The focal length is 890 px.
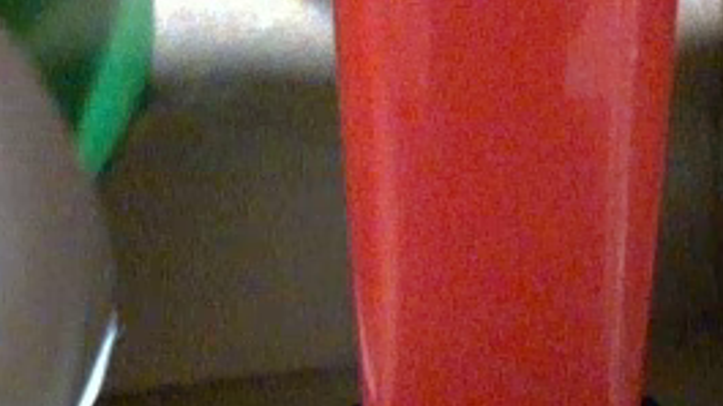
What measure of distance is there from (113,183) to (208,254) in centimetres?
1.9

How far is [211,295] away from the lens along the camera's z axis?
0.154 m

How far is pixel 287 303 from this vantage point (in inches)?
6.05

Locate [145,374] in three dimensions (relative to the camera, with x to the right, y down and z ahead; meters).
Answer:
(-0.037, 0.029, 0.163)

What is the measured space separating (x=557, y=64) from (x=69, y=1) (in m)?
0.069

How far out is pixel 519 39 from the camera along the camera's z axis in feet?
0.179

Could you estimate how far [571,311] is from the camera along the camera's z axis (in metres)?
0.064

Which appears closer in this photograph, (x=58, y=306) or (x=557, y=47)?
(x=557, y=47)

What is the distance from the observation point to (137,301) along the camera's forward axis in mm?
156

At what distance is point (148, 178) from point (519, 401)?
0.299 feet

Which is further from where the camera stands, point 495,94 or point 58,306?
point 58,306

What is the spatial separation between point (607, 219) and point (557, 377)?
1.4 cm

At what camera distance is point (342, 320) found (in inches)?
6.08

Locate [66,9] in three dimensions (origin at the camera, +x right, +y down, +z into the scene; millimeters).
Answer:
(-33, -22, 105)

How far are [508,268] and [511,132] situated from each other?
1.1 cm

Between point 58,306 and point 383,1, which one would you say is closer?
point 383,1

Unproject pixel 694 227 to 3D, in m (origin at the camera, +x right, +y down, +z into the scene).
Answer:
(0.055, 0.004, 0.142)

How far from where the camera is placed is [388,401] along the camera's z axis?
71mm

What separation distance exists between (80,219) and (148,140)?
59 millimetres

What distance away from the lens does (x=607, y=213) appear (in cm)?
6.0

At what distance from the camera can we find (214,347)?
159 mm
